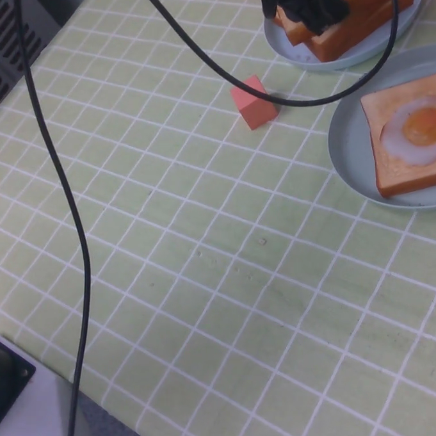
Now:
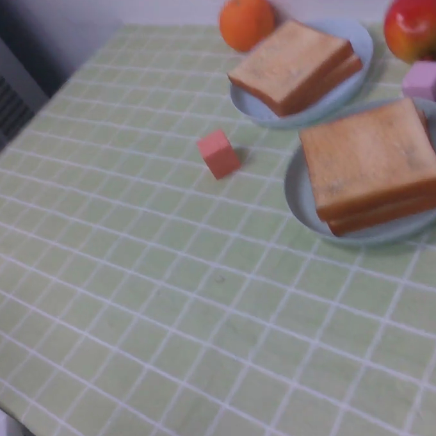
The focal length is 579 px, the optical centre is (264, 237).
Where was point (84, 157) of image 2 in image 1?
[105, 99]
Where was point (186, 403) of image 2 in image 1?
[236, 370]
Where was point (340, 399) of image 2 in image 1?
[394, 370]
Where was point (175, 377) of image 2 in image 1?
[223, 342]
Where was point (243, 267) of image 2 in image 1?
[286, 228]
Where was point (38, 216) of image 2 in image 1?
[63, 164]
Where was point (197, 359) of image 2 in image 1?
[244, 325]
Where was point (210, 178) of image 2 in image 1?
[244, 128]
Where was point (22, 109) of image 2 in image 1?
[29, 37]
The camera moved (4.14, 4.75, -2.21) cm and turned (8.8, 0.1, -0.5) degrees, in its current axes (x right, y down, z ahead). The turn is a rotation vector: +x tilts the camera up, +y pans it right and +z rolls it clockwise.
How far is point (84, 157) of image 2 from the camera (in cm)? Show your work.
Same point in image 1: (105, 99)
Lens distortion: small
Without the rotation = (105, 99) rotated by (-8.8, -0.1, 0.5) degrees = (109, 189)
Shift in y = 189 - 157 = 32 px
Pixels from centre = 189 - 237 = -48 px
Depth = (focal length · move down - pixels from centre · move ahead) / shift = (579 · 4.75 - (-48) · (-2.21)) / 32 = (2750.25 - 106.08) / 32 = 2644.17 / 32 = 82.6 cm
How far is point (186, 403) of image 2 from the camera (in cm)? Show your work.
Same point in image 1: (236, 370)
Lens distortion: small
Without the rotation = (236, 370) rotated by (-8.8, -0.1, 0.5) degrees = (232, 468)
Shift in y = 468 - 403 = 65 px
Pixels from centre = 468 - 237 = 231 px
Depth = (focal length · move down - pixels from centre · move ahead) / shift = (579 · 4.75 - 231 · (-2.21)) / 65 = (2750.25 - (-510.51)) / 65 = 3260.76 / 65 = 50.2 cm
